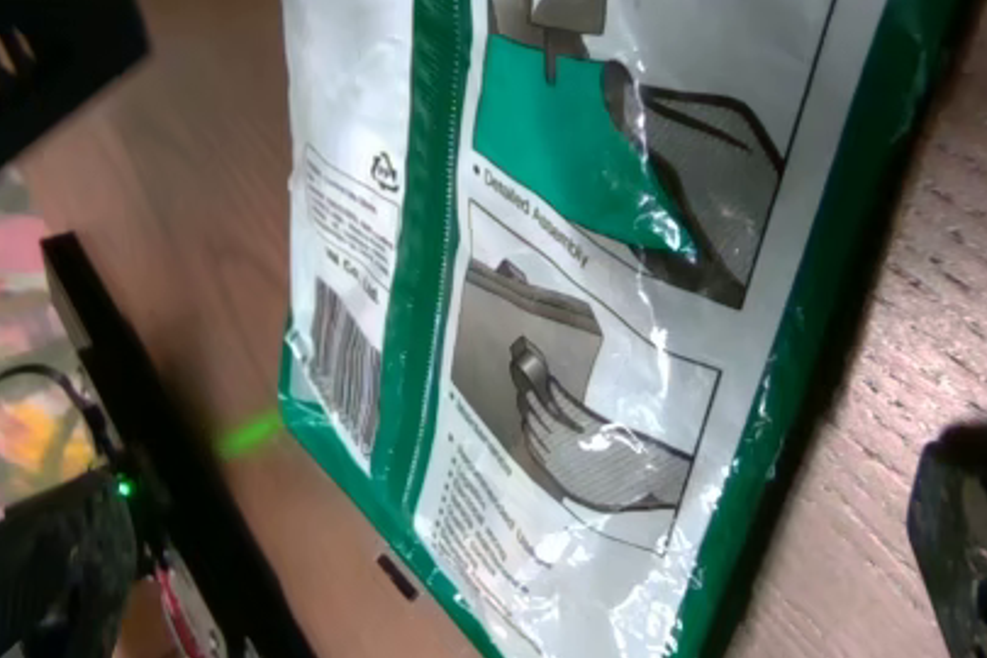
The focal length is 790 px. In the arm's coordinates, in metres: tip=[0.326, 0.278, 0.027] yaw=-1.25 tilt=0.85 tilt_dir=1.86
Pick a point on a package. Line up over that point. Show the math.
Package: at (605, 101)
Spot straight below the gripper: (642, 438)
Offset right in the picture ≈ -0.011 m
Offset up in the picture ≈ 0.047 m
Picture right, in the arm's axes = (cos(yaw), sin(yaw)) = (cos(-1.25), sin(-1.25)) = (0.315, -0.949)
Picture up, in the arm's axes = (-sin(yaw), cos(yaw)) = (0.949, 0.315)
Move = offset right × picture right + offset up × picture up = -0.011 × (0.315, -0.949) + 0.047 × (0.949, 0.315) = (0.041, 0.025) m
New position = tip + move = (0.326, 0.278) + (0.041, 0.025) = (0.367, 0.303) m
Distance to move = √(0.041² + 0.025²) = 0.048 m
Lined up already (within 0.02 m)? 0.048 ≥ 0.02, so no
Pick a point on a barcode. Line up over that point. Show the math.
Barcode: at (347, 361)
Spot straight below the gripper: (642, 438)
Offset right in the picture ≈ -0.085 m
Offset up in the picture ≈ -0.028 m, after correcting for the viewing angle (in raw pixels, the point is above the landing spot)
Picture right, in the arm's axes = (cos(yaw), sin(yaw)) = (cos(-1.25), sin(-1.25)) = (0.315, -0.949)
Picture up, in the arm's axes = (-sin(yaw), cos(yaw)) = (0.949, 0.315)
Move = offset right × picture right + offset up × picture up = -0.085 × (0.315, -0.949) + (-0.028) × (0.949, 0.315) = (-0.053, 0.072) m
New position = tip + move = (0.326, 0.278) + (-0.053, 0.072) = (0.273, 0.350) m
Distance to move = √((-0.053)² + 0.072²) = 0.089 m
Lined up already (within 0.02 m)? 0.089 ≥ 0.02, so no
